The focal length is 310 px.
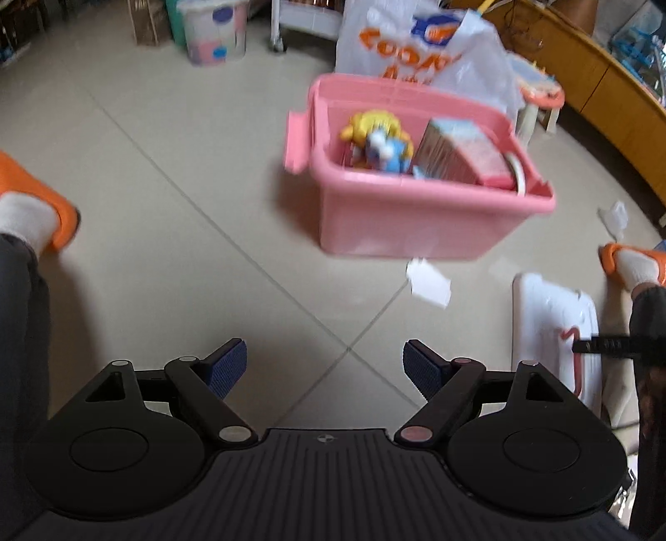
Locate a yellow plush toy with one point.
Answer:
(369, 123)

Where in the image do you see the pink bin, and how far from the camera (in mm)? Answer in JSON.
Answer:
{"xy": [416, 224], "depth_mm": 313}

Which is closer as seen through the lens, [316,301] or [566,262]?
[316,301]

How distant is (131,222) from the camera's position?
37.7 cm

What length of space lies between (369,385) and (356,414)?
36mm

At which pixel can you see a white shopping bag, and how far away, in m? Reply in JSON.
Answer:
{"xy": [416, 37], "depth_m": 0.378}

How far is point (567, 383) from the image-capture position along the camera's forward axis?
1.055ft

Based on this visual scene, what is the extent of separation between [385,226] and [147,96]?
2.047ft

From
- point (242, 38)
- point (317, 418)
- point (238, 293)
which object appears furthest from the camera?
point (242, 38)

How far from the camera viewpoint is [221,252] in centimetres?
37.1

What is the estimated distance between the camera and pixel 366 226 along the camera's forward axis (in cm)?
31.7

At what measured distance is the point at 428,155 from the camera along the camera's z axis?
34.2 cm

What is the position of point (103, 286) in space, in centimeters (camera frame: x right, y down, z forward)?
(-29.1, 2.1, 32.8)

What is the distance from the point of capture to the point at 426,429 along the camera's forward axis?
0.062 meters

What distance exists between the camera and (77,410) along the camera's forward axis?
0.056 m

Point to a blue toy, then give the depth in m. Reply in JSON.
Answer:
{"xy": [393, 150], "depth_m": 0.262}

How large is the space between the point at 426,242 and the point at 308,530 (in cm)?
34.5

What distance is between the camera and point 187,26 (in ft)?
1.664

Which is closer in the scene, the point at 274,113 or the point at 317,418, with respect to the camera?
the point at 317,418

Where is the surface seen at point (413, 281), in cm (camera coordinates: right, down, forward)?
(10.9, 1.4, 38.2)

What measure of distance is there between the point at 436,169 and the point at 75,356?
50.0 centimetres

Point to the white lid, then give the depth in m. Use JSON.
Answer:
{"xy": [541, 308], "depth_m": 0.370}
